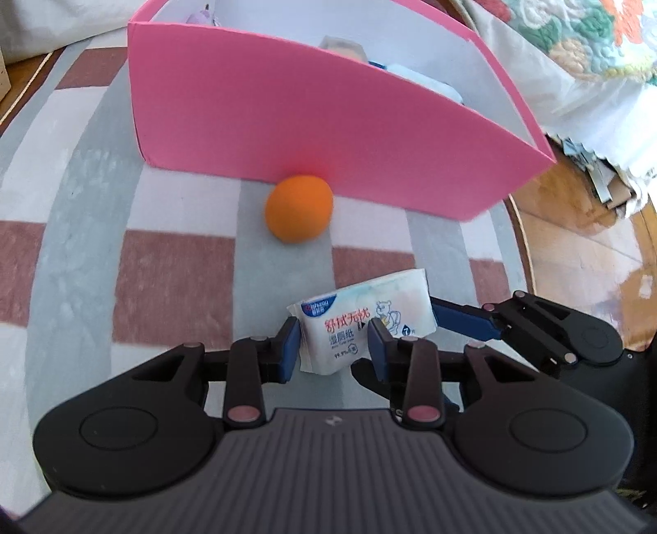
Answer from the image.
**Report the depth value at the orange egg-shaped sponge located at (298, 212).
1) 44 millimetres
2) 22 millimetres
3) 88 millimetres
4) 175 millimetres**
4)

**the spot at pixel (125, 152) further from lens than the spot at pixel (144, 98)
1) Yes
2) No**
1)

**From the camera's point of view, which is nearer: the spot at pixel (274, 113) or the spot at pixel (506, 470)?
1) the spot at pixel (506, 470)
2) the spot at pixel (274, 113)**
1)

**Which one is deeper in the image, the spot at pixel (157, 333) or the spot at pixel (467, 328)?
1) the spot at pixel (467, 328)
2) the spot at pixel (157, 333)**
1)

**Tell me the distance from the viewpoint to the pink box located at (308, 119).
1) 155 millimetres
2) 73 millimetres**
1)

